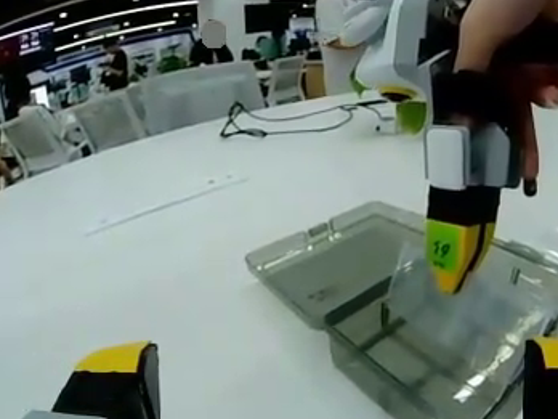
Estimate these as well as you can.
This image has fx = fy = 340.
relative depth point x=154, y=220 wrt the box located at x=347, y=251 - 17cm
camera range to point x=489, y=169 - 15cm
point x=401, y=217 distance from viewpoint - 33cm
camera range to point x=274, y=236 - 39cm
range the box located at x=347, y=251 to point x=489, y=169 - 17cm
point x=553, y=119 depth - 77cm
